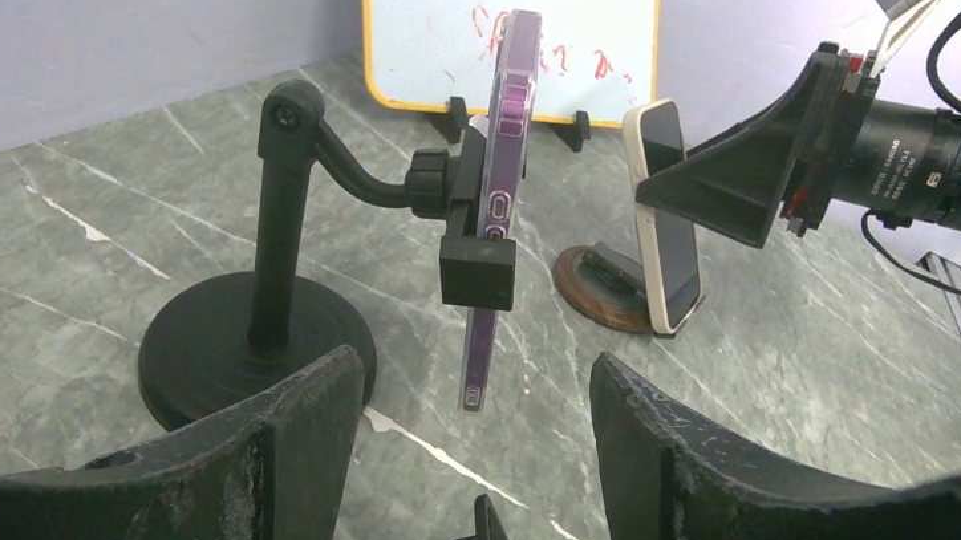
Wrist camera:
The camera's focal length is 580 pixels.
To end up at the black gooseneck stand at <251, 324>, should the purple-cased phone at <517, 56> be nudged left or right?
(A) right
(B) left
=> (B)
If you start at the purple-cased phone at <517, 56> and move toward the black gooseneck stand at <251, 324> in the picture, do you go down or up?
(A) up
(B) down
=> (B)
Taking the black gooseneck stand at <251, 324> as the reference, is the purple-cased phone at <517, 56> closer or farther from the camera's point of view?
(A) farther
(B) closer
=> (B)
